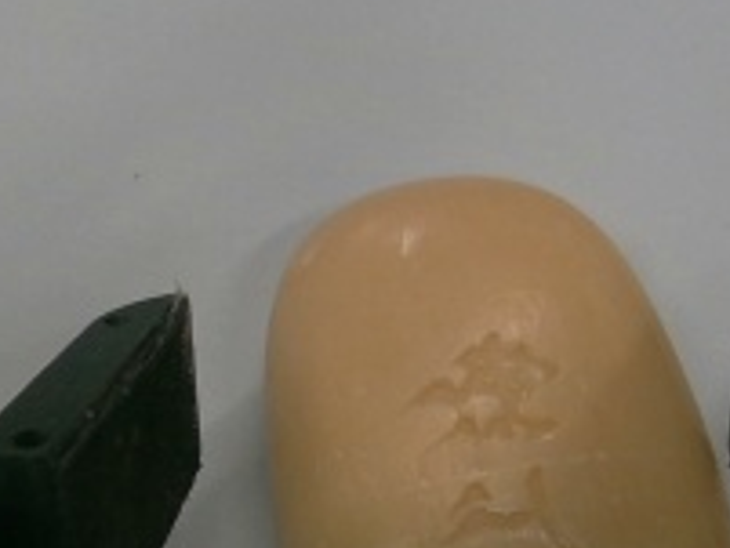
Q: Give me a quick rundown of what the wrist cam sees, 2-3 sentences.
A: A smooth, rounded peach-tan object sits on a plain light grey surface, running out of the bottom of the frame. A dark gripper finger pokes in at the lower left. The rest of the surface is basically empty.
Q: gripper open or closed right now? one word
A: Open
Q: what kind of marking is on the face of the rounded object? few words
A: Indented, embossed-looking characters or design
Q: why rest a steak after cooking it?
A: Resting lets the juices settle back into the meat so less runs out when you cut it.
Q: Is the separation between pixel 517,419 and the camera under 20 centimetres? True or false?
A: true
